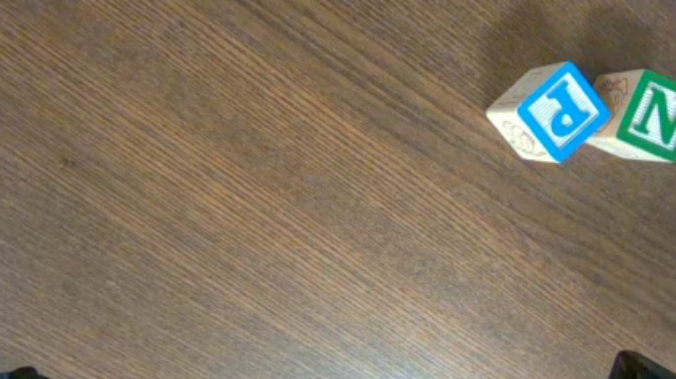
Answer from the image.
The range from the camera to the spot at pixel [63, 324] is 22.6 cm.
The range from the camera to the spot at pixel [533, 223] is 25.1 cm.
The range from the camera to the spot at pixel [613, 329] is 26.4 cm.
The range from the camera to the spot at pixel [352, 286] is 24.3 cm.
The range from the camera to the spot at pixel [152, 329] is 23.2 cm.
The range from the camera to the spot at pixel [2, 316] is 22.2 cm.
